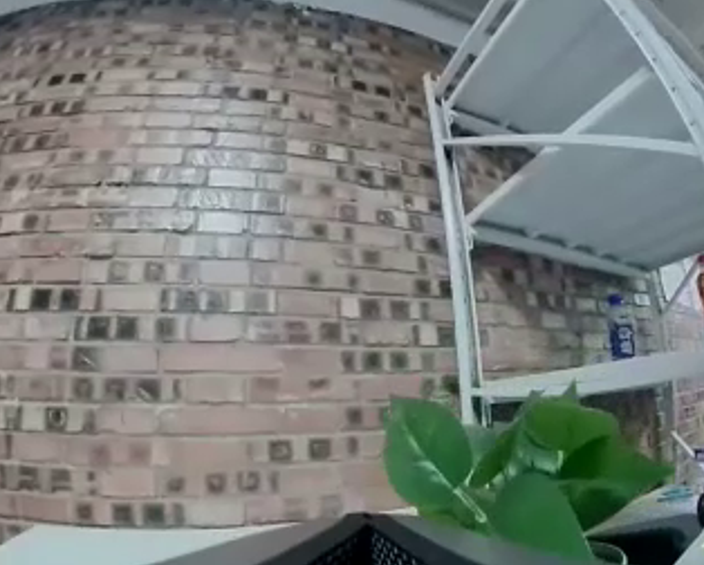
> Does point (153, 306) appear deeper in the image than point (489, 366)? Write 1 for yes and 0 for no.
0
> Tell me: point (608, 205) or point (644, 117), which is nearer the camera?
point (644, 117)
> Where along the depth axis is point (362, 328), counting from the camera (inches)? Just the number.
28.4
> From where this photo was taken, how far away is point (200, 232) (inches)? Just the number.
27.7
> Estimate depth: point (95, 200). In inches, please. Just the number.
26.1
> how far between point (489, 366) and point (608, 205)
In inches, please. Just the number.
20.0
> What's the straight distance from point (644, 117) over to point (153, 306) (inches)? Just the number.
37.4
